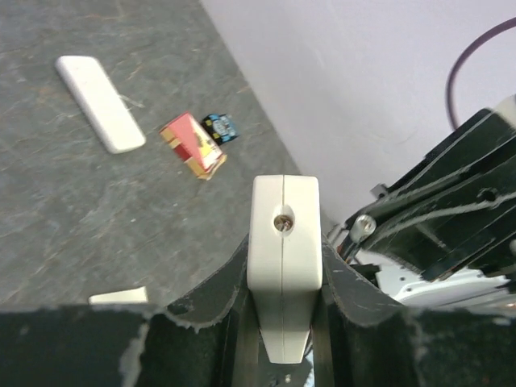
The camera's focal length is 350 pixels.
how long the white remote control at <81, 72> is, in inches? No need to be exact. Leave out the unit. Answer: 5
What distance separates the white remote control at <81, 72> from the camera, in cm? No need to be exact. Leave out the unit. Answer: 43
